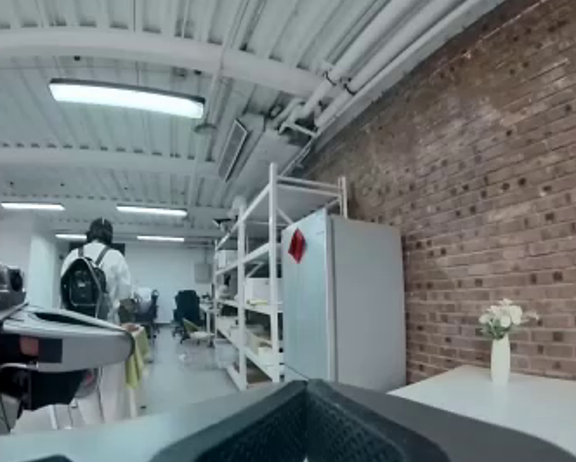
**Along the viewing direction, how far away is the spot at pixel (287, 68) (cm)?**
198.6 cm

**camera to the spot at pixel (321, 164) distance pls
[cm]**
259.4 cm

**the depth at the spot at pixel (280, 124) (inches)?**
96.0 in

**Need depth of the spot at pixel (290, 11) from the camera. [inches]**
61.3 in

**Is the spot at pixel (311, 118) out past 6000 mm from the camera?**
no

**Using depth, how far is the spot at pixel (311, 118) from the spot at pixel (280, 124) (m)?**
0.333 m

